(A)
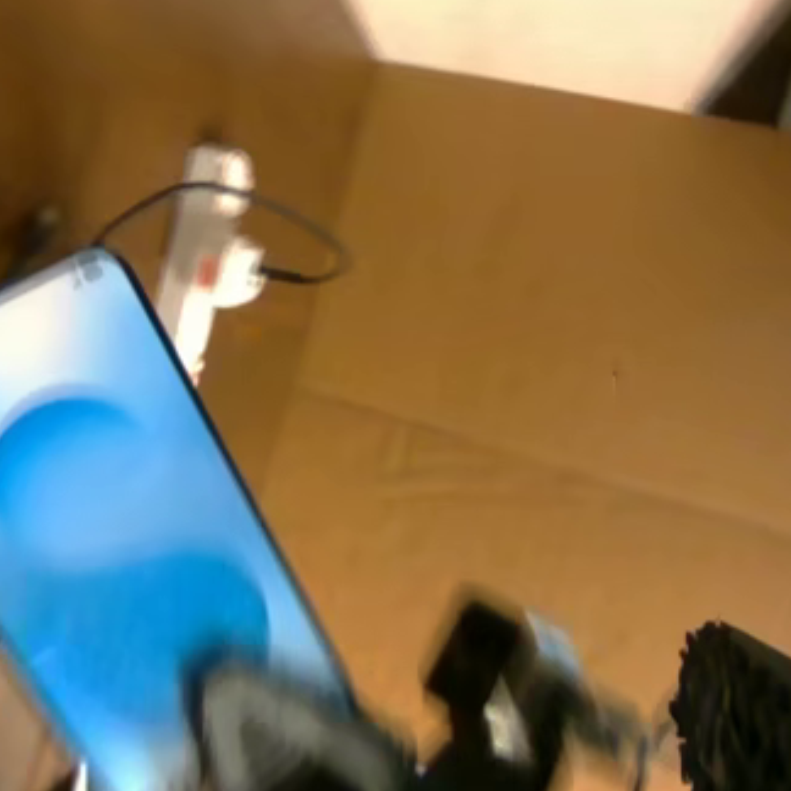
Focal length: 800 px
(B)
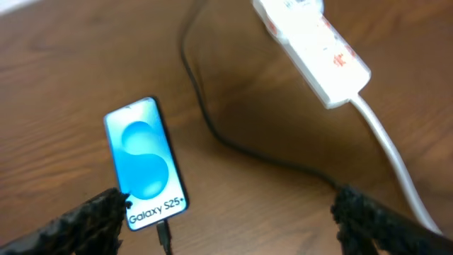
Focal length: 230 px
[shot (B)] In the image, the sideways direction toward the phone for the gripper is left.
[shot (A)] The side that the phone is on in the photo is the left.
